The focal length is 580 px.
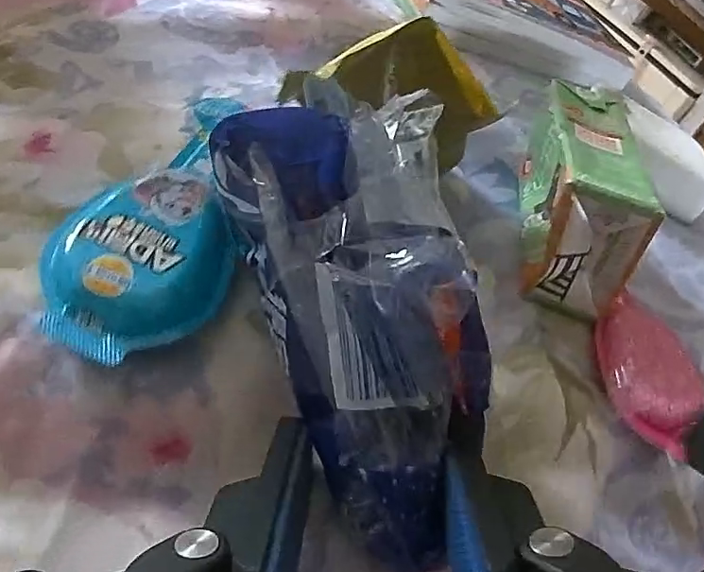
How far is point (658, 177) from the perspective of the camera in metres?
0.26

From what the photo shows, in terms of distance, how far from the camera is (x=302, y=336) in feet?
0.37

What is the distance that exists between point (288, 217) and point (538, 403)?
93mm

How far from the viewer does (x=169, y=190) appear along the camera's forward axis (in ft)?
0.45

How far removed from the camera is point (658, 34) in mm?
1178

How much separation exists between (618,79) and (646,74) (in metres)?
1.03

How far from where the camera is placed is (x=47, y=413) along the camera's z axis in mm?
114

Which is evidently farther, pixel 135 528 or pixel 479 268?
pixel 479 268

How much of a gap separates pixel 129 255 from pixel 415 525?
0.08 m

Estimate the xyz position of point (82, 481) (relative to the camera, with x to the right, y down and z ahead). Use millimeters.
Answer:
(-56, 40, 108)

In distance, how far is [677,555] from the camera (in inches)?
5.80

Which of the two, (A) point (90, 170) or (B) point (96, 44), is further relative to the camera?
(B) point (96, 44)

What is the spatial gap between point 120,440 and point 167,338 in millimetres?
25

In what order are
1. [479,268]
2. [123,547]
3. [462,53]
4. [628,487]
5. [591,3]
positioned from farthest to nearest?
[591,3] → [462,53] → [479,268] → [628,487] → [123,547]

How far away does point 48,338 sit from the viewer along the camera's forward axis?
0.409 ft

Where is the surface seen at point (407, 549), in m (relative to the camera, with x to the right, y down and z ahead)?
(0.011, 0.052, 0.108)

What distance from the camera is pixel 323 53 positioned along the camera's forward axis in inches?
9.27
